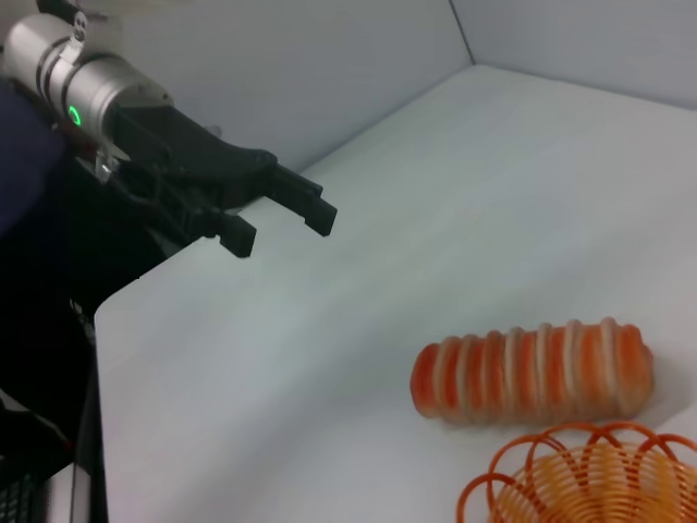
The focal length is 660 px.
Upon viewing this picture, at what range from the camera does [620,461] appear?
12.61 inches

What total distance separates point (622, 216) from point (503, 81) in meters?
0.351

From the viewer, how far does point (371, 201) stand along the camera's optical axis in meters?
0.719

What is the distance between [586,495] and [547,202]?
0.297m

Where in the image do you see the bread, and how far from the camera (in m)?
(534, 371), 0.371 m

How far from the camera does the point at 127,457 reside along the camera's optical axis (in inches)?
22.19

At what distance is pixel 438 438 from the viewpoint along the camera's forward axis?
42.0 cm

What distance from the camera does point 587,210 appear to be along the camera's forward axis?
1.734 ft

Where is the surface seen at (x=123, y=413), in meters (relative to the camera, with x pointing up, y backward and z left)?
(-0.141, -0.622, 0.217)

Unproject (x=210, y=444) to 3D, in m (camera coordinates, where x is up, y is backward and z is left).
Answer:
(-0.143, -0.525, 0.115)

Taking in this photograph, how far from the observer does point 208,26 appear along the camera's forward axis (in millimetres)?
755

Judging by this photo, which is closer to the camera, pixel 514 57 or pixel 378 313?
pixel 378 313

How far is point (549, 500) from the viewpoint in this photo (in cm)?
32.6

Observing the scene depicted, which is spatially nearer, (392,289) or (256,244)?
(392,289)

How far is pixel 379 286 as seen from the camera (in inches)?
23.02

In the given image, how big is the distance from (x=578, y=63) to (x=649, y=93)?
0.308 ft

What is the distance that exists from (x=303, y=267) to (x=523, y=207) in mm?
230

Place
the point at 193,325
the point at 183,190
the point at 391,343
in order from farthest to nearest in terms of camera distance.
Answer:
the point at 193,325, the point at 391,343, the point at 183,190
